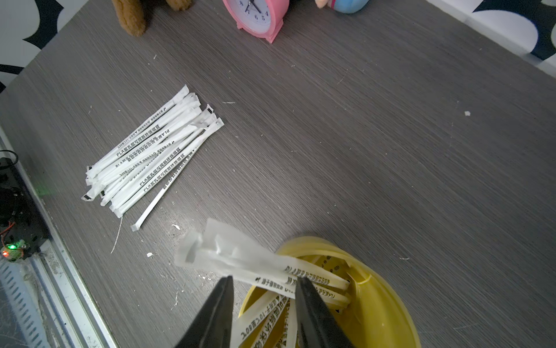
- The distance from the gripper fingertips to the pink alarm clock is what (inches)? Use a full sentence.
- The distance separating the pink alarm clock from the fingertips is 14.0 inches.
